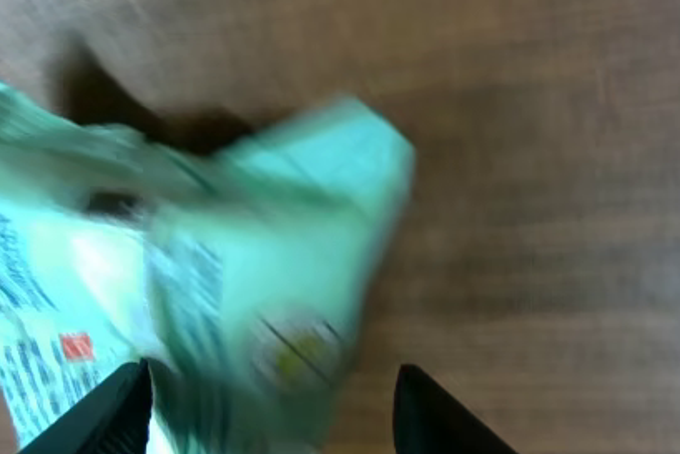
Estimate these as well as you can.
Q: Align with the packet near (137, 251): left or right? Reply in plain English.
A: The packet near (137, 251)? left.
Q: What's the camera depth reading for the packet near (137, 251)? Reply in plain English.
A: It's about 88 millimetres away.
